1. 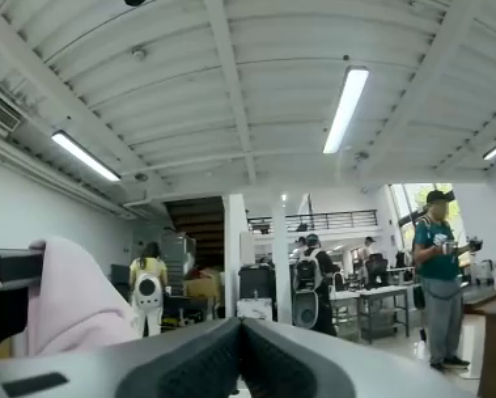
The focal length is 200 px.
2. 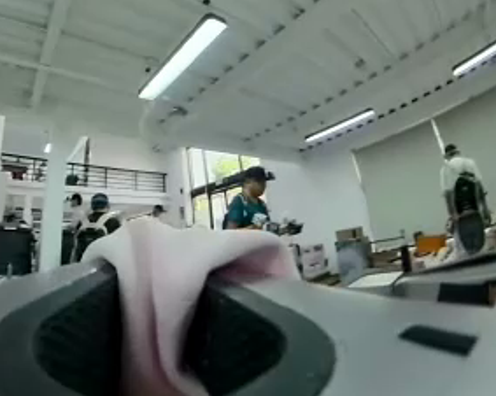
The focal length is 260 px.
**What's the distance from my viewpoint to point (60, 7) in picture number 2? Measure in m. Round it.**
1.2 m

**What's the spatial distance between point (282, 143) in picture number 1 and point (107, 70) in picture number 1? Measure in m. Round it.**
2.3 m

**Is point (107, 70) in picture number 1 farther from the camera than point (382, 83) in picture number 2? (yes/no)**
no

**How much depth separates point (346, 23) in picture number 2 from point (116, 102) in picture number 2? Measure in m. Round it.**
0.5 m

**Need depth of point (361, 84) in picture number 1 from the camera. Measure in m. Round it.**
1.5 m

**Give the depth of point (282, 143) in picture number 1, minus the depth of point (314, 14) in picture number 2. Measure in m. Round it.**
0.8 m

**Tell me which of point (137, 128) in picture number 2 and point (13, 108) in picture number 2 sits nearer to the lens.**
point (13, 108) in picture number 2

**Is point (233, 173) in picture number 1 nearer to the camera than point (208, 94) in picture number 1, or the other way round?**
point (208, 94) in picture number 1

